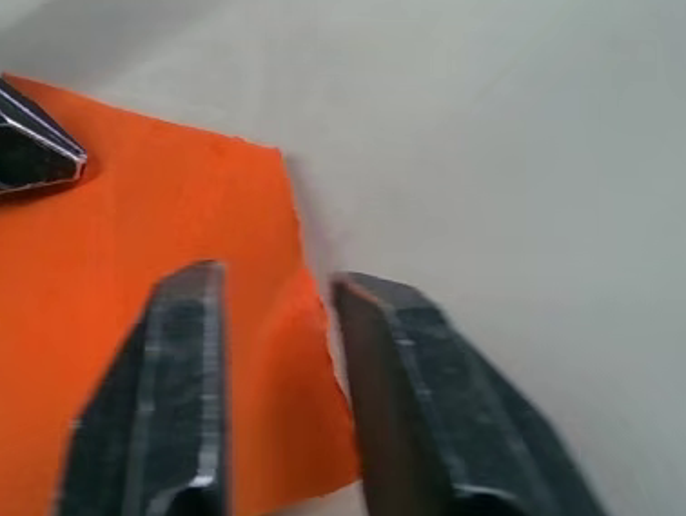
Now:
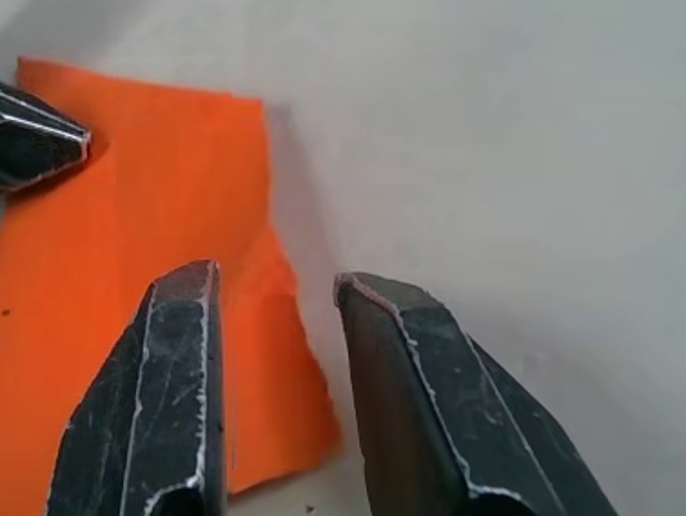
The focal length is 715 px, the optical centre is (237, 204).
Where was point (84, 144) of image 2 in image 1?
[79, 164]
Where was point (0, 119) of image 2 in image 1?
[3, 121]
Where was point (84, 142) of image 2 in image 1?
[80, 162]
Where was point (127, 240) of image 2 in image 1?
[107, 272]
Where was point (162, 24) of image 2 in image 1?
[170, 69]
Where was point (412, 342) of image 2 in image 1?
on the gripper
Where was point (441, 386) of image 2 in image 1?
on the gripper
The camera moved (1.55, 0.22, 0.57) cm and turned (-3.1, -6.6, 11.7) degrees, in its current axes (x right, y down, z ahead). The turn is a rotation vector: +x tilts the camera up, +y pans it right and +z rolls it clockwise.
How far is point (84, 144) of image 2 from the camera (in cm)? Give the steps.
In image 1: (79, 164)
Lens distortion: small
With the camera's turn undone = (79, 164) rotated by (3.1, 6.6, -11.7) degrees = (154, 151)
Disparity in x = 154 − 84 = 70 px
Pixels from centre = 154 − 237 = -83 px
Depth = (focal length × move right − pixels from centre × move ahead) ÷ disparity = (715 × 1.55 − (-83) × 0.57) ÷ 70 = (1108.25 − (-47.31)) ÷ 70 = 1155.56 ÷ 70 = 16.5 cm
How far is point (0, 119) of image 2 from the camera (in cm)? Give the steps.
In image 1: (3, 121)
Lens distortion: small
With the camera's turn undone = (3, 121) rotated by (3.1, 6.6, -11.7) degrees = (74, 125)
Disparity in x = 74 − 0 = 74 px
Pixels from centre = 74 − 237 = -163 px
Depth = (focal length × move right − pixels from centre × move ahead) ÷ disparity = (715 × 1.55 − (-163) × 0.57) ÷ 74 = (1108.25 − (-92.91)) ÷ 74 = 1201.16 ÷ 74 = 16.2 cm
